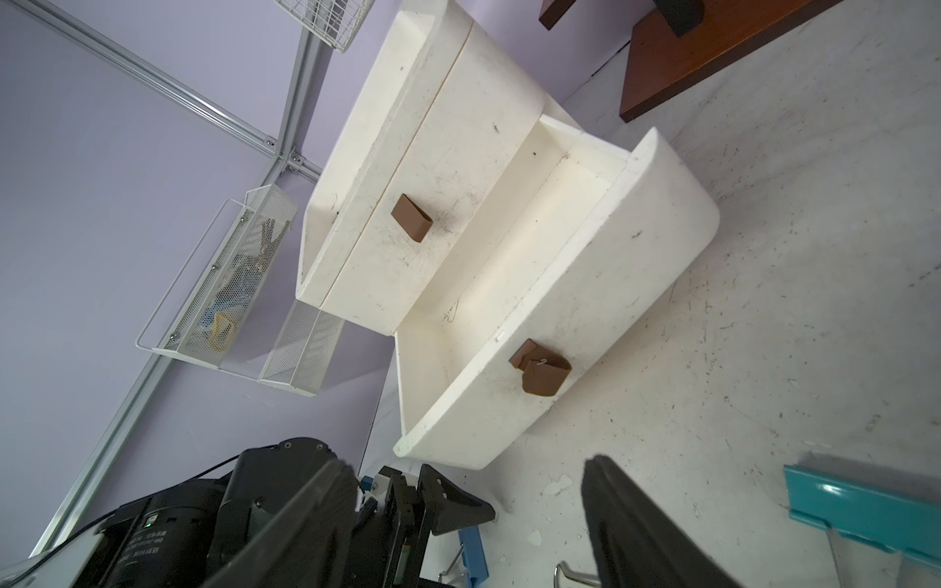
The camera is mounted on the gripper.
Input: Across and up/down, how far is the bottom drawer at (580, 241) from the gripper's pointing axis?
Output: 6.3 cm to the right, 2.7 cm up
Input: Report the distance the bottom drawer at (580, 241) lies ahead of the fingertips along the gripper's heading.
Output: 11.4 cm
